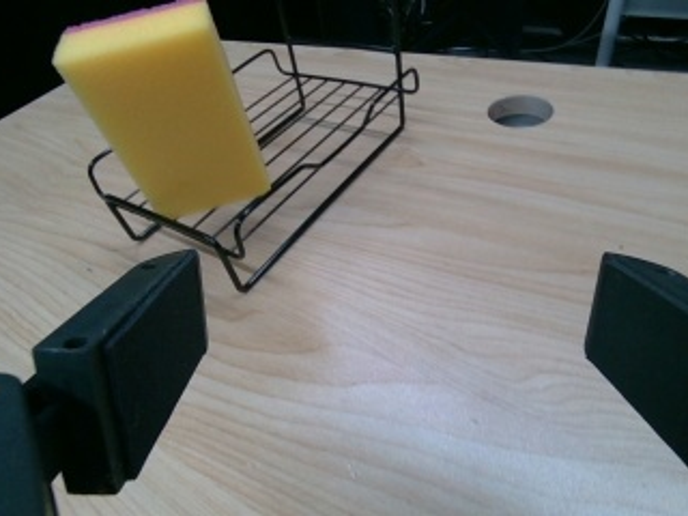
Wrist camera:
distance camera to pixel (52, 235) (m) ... 0.366
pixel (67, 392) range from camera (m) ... 0.064
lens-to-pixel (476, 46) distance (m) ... 1.863
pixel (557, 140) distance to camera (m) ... 0.330
